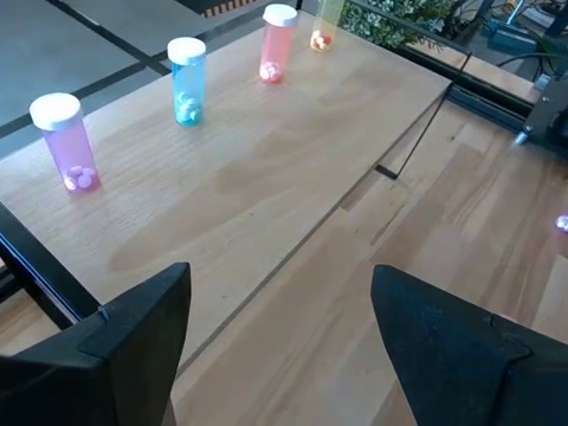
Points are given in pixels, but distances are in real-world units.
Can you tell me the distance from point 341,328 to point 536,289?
0.24 m

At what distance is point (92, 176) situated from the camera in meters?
0.25

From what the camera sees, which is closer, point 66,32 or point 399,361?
point 399,361

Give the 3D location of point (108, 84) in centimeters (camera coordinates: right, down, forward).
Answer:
(-91.6, -66.9, 192.5)

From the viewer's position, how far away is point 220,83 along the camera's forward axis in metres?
0.34

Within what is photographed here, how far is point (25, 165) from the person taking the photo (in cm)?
25.2

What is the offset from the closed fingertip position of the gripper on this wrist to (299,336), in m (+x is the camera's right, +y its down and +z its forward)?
(0.013, 0.097, 0.253)

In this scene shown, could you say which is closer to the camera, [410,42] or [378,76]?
[378,76]

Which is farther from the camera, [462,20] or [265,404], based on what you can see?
[462,20]

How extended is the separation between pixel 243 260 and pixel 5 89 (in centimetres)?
214.9

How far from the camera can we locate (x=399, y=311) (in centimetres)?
9.3

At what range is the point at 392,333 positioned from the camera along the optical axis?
9.6 cm

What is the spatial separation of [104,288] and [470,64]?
0.77 metres

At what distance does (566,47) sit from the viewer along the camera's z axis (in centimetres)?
233.3

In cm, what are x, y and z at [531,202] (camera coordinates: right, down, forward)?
(32.9, -1.3, 53.4)

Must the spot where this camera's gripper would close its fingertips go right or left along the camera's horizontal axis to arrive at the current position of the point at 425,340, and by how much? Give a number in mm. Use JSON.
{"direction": "right", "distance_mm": 28}

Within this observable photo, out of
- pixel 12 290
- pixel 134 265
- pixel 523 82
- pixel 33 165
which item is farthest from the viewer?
pixel 523 82

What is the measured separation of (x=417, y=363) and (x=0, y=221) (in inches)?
8.05

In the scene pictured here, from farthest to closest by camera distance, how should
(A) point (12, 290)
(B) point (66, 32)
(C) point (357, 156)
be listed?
(B) point (66, 32) → (A) point (12, 290) → (C) point (357, 156)

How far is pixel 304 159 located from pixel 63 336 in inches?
9.93

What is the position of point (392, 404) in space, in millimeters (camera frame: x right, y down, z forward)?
(94, 167, 340)

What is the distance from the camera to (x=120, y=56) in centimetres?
210.2

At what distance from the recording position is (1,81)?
1.81m

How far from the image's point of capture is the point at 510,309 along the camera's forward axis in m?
0.42

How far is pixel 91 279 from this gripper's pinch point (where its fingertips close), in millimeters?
151

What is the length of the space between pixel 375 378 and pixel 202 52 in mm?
309

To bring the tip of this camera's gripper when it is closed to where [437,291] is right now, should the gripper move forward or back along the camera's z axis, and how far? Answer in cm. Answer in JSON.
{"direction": "back", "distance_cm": 2.1}
